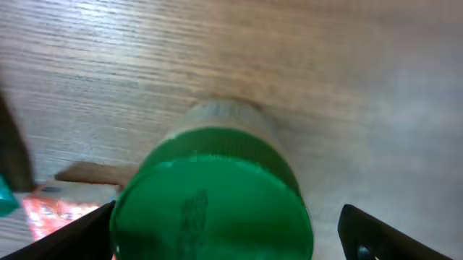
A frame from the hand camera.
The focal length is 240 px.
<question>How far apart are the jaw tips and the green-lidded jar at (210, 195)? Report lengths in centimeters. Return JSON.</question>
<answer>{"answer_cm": 3.0}</answer>
